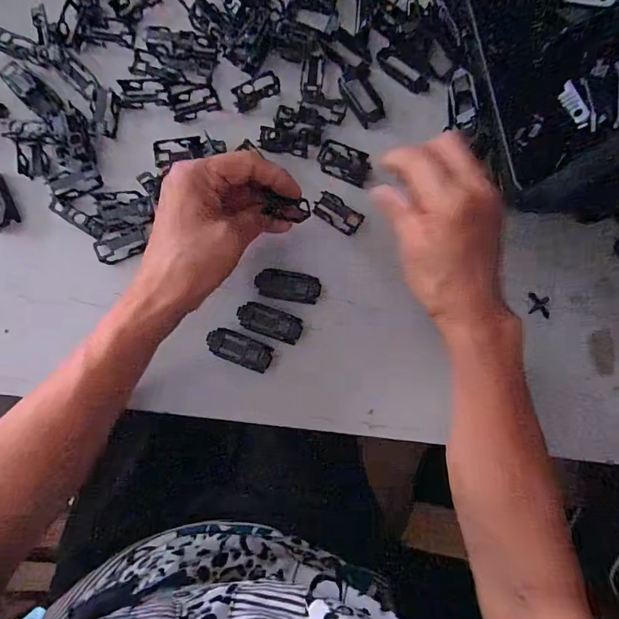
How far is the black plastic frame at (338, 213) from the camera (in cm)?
33.2
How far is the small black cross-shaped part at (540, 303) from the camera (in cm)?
34.0
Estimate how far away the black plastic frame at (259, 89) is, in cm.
33.6
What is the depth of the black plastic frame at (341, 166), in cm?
33.8
